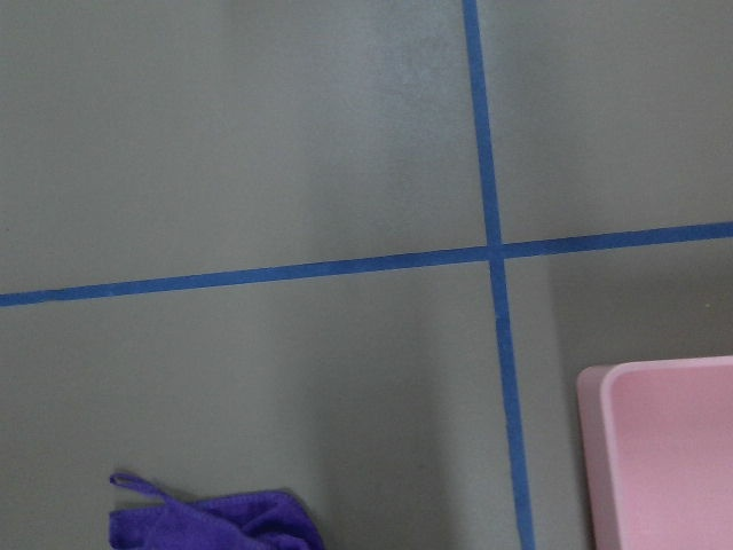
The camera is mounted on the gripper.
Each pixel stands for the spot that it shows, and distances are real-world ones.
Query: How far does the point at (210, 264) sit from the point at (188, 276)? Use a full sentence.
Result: The point at (188, 276) and the point at (210, 264) are 19 mm apart.
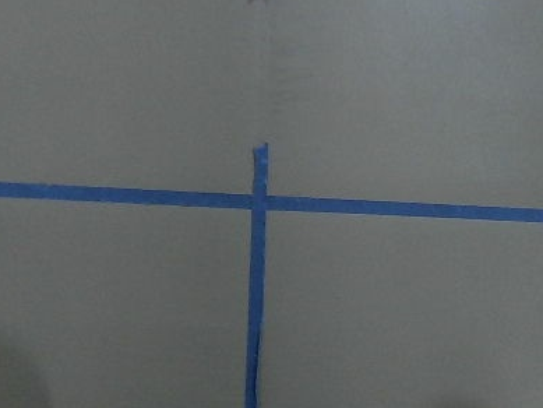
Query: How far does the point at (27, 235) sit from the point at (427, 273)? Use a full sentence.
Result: The point at (427, 273) and the point at (27, 235) are 258 mm apart.
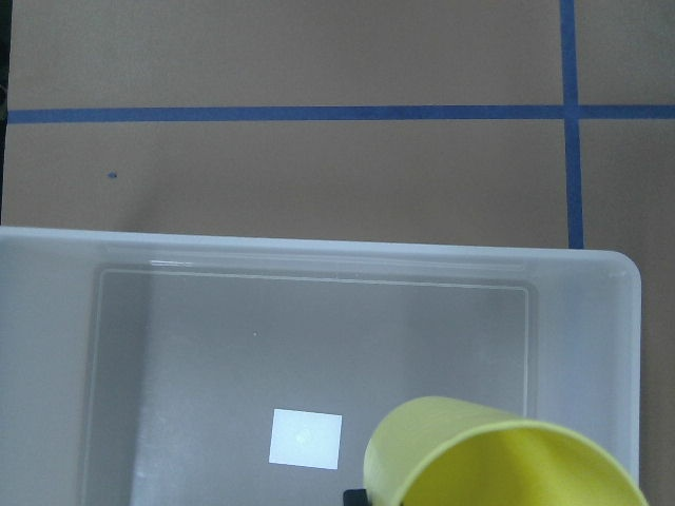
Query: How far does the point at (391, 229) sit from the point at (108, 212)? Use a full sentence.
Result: The point at (108, 212) and the point at (391, 229) are 198 mm apart.
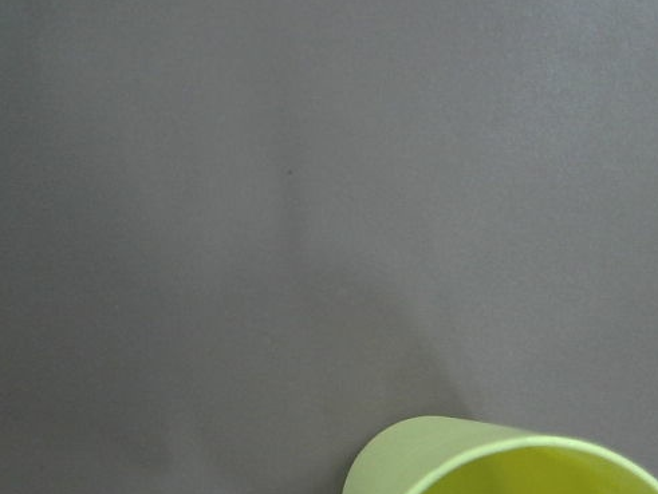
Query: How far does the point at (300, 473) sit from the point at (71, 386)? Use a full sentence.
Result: The point at (71, 386) and the point at (300, 473) are 77 mm apart.
